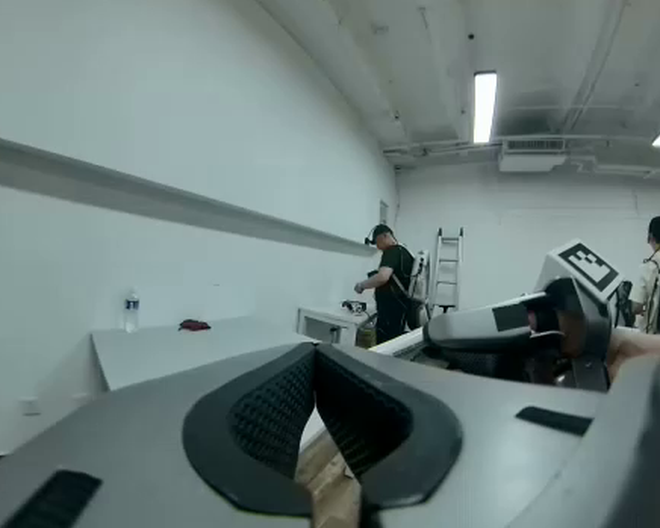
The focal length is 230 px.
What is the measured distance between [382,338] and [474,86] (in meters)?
2.380

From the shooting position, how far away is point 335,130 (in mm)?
2048

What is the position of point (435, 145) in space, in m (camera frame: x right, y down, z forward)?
(1.667, -1.777, 3.122)

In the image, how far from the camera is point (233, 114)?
1.051m

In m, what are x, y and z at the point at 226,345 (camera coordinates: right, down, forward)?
(-0.475, 0.394, 0.988)

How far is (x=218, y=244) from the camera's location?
1.256 metres

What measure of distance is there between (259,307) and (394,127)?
2864mm

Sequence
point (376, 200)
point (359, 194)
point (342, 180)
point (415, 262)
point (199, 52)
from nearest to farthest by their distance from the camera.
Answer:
1. point (199, 52)
2. point (415, 262)
3. point (342, 180)
4. point (359, 194)
5. point (376, 200)

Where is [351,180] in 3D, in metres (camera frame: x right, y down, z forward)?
(0.251, -0.905, 2.390)

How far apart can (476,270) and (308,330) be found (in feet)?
9.219

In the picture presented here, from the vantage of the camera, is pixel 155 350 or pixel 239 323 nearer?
pixel 155 350

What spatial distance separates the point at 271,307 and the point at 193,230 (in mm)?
849

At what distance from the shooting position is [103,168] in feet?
1.879

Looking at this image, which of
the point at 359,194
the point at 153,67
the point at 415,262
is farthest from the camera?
the point at 359,194

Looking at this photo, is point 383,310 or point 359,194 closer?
point 383,310

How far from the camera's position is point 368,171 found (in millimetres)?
2813

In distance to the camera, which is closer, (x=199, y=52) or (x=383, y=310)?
(x=199, y=52)

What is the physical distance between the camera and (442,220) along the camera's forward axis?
3628mm

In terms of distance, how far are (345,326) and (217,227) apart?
1.169 m

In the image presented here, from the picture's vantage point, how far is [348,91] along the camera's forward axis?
2130 millimetres

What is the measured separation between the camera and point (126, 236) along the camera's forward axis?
0.799 metres

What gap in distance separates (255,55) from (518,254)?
13.525 feet

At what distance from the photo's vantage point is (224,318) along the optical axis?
134.4cm
